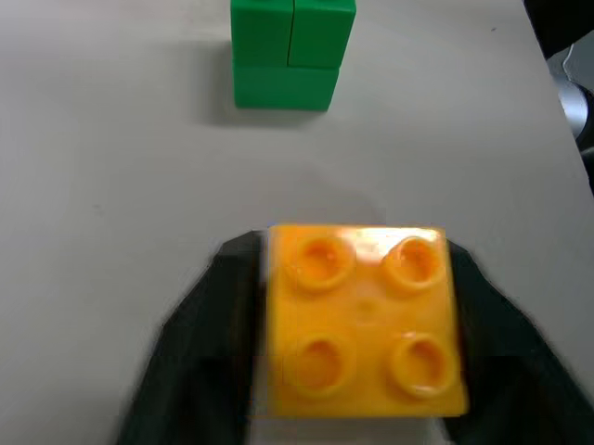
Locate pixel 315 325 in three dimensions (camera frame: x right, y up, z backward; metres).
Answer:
(0.003, -0.019, -0.067)

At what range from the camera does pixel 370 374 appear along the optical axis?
0.07 m

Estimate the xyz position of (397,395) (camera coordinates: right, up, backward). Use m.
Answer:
(0.018, -0.030, -0.064)

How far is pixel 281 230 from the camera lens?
2.86 inches

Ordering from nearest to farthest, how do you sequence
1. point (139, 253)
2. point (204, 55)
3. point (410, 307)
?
point (410, 307), point (139, 253), point (204, 55)

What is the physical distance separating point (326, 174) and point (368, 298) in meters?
0.05

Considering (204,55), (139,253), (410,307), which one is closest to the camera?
(410,307)

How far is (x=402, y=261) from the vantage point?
7.3cm

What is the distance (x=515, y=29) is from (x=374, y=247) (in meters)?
0.14

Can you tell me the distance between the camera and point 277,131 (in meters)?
0.12

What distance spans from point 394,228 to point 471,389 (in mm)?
33

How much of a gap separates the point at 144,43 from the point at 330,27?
71mm

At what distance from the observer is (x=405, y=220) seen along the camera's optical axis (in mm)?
110

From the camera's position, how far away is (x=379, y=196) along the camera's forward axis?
0.370 ft

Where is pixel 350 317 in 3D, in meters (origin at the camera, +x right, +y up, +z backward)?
(0.010, -0.017, -0.068)

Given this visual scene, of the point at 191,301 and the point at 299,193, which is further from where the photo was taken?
the point at 299,193

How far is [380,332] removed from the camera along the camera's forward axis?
6.7 centimetres

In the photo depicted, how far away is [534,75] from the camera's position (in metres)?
0.14

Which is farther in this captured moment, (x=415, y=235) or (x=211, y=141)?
(x=211, y=141)

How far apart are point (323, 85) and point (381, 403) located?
8.9 cm

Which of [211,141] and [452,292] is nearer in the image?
[452,292]

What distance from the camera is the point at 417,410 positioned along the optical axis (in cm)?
6.3

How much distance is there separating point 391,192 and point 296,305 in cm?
5.9
